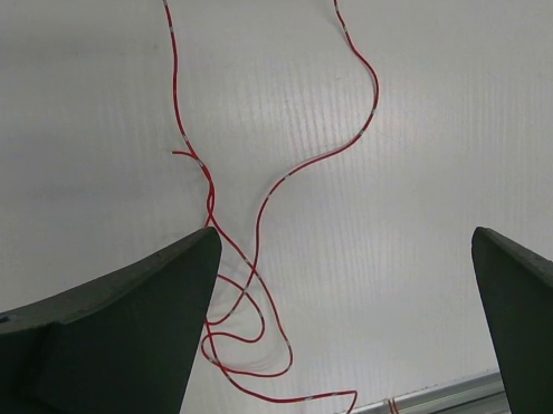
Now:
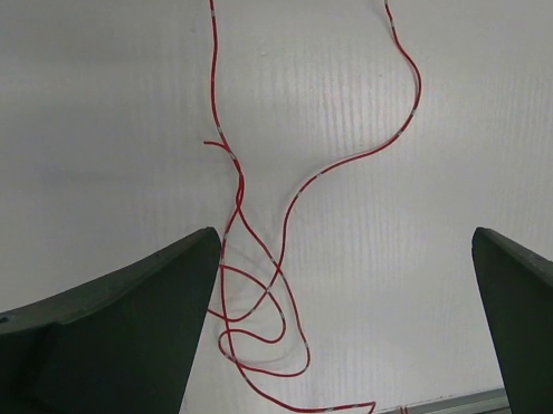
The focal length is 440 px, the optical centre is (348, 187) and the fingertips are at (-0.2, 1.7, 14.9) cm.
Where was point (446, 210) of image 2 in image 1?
[414, 205]
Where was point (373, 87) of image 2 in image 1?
[333, 90]
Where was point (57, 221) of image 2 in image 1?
[34, 238]
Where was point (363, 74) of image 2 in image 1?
[322, 78]
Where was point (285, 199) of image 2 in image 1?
[256, 202]
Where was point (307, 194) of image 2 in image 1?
[277, 196]
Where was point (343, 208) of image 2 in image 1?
[314, 208]
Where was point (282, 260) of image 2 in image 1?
[256, 262]
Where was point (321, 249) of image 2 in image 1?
[295, 249]
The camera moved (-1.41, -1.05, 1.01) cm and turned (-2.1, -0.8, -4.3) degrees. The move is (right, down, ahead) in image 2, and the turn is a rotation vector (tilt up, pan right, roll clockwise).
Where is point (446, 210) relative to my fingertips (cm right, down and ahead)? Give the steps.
Same point in image 1: (414, 205)
Lens distortion: small
Corrected for the turn = (414, 205) rotated by (2.1, 0.8, 4.3) degrees = (419, 194)
Disparity in x = 419 − 446 = -27 px
Pixels from centre = 419 − 348 = 71 px
Depth = (focal length × move right − pixels from centre × move ahead) ÷ disparity = (440 × (-1.41) − 71 × 1.01) ÷ (-27) = (-620.4 − 71.71) ÷ (-27) = -692.11 ÷ (-27) = 25.6 cm
Right of the camera = (x − centre x) × depth ÷ focal length = (446 − 348) × 25.6 ÷ 440 = 5.7 cm
Down from the camera = (y − centre y) × depth ÷ focal length = (210 − 187) × 25.6 ÷ 440 = 1.3 cm
Offset = (right, down, depth) − fingertips = (5.7, 1.3, 25.6) − (-0.2, 1.7, 14.9) = (5.9, -0.4, 10.7) cm
Between the fingers? no
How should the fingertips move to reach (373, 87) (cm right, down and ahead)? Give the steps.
Same point in image 1: (333, 90)
Lens distortion: small
Corrected for the turn = (333, 90) rotated by (2.1, 0.8, 4.3) degrees = (347, 72)
Disparity in x = 347 − 373 = -26 px
Pixels from centre = 347 − 348 = -1 px
Depth = (focal length × move right − pixels from centre × move ahead) ÷ disparity = (440 × (-1.41) − (-1) × 1.01) ÷ (-26) = (-620.4 − (-1.01)) ÷ (-26) = -619.39 ÷ (-26) = 23.8 cm
Right of the camera = (x − centre x) × depth ÷ focal length = (373 − 348) × 23.8 ÷ 440 = 1.4 cm
Down from the camera = (y − centre y) × depth ÷ focal length = (87 − 187) × 23.8 ÷ 440 = -5.4 cm
Offset = (right, down, depth) − fingertips = (1.4, -5.4, 23.8) − (-0.2, 1.7, 14.9) = (1.6, -7.1, 8.9) cm
Between the fingers? no
